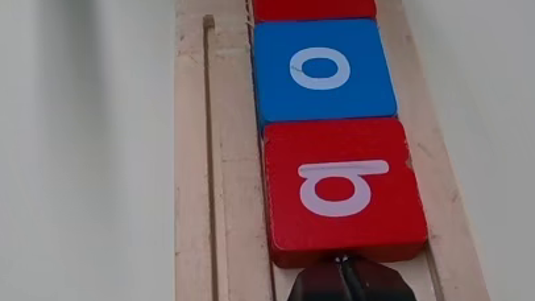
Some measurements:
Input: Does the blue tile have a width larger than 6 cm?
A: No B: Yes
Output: A
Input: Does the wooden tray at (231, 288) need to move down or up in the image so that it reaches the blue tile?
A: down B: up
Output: B
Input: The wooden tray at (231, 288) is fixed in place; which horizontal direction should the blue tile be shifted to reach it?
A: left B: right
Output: A
